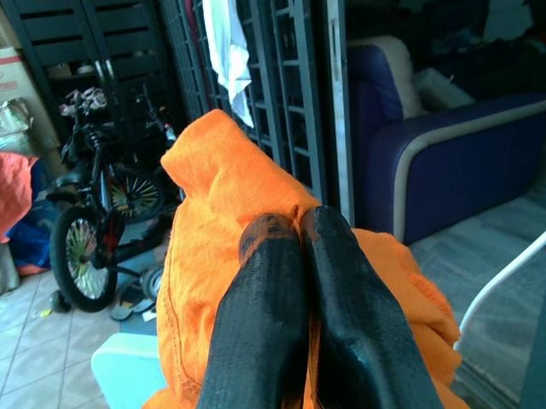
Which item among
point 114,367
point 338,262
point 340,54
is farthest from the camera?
point 340,54

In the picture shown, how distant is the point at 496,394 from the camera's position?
0.848 meters

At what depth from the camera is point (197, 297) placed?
0.112m

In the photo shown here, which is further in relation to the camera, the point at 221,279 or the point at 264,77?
the point at 264,77

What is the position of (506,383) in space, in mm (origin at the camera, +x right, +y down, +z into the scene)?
(592, 464, 872)

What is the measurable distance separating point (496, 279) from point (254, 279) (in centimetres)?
19.8

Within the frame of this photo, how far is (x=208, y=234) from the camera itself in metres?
0.120

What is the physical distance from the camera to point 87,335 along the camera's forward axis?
1.307 metres

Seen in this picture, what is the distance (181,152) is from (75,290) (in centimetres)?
136.1

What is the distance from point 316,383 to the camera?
65mm

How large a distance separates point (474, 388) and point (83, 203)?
1517 mm

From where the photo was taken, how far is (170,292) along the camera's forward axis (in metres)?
0.128

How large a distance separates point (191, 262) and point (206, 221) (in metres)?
0.015

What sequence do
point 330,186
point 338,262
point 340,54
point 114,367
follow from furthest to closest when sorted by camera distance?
1. point 330,186
2. point 340,54
3. point 114,367
4. point 338,262

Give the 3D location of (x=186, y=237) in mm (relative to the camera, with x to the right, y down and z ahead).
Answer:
(-32, 14, 129)

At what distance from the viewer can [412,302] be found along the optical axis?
11.0cm

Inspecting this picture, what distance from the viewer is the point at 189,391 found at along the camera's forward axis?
11.2cm

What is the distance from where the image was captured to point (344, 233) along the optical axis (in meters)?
0.078

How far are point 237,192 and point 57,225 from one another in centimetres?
141.7

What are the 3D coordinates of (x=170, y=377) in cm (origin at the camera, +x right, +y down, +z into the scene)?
(-3.6, 6.2, 12.1)

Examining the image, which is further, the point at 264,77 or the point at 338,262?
the point at 264,77

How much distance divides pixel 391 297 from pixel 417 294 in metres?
0.059
